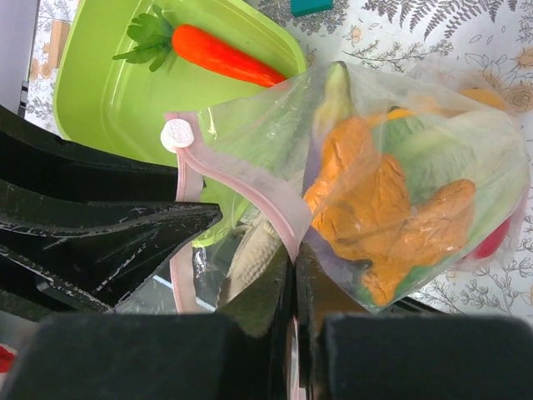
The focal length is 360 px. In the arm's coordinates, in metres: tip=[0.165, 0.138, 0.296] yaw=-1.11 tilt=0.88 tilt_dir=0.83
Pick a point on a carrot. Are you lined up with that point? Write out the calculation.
Carrot: at (196, 46)
Spot straight below the gripper: (340, 228)
Gap right in the picture ≈ -0.250 m
Gap up in the picture ≈ 0.198 m
Picture right, in the arm's axes = (cos(yaw), sin(yaw)) = (cos(-1.11), sin(-1.11)) = (0.445, -0.896)
Picture up, in the arm's axes = (-sin(yaw), cos(yaw)) = (0.896, 0.445)
Move = gap right · picture right + gap up · picture up = -0.250 · (0.445, -0.896) + 0.198 · (0.896, 0.445) = (0.066, 0.312) m
Target = tip + move = (0.165, 0.138) + (0.066, 0.312) = (0.231, 0.450) m
Distance to move = √(0.066² + 0.312²) = 0.319 m
Lined up (within 0.02 m)? 0.319 ≥ 0.02, so no
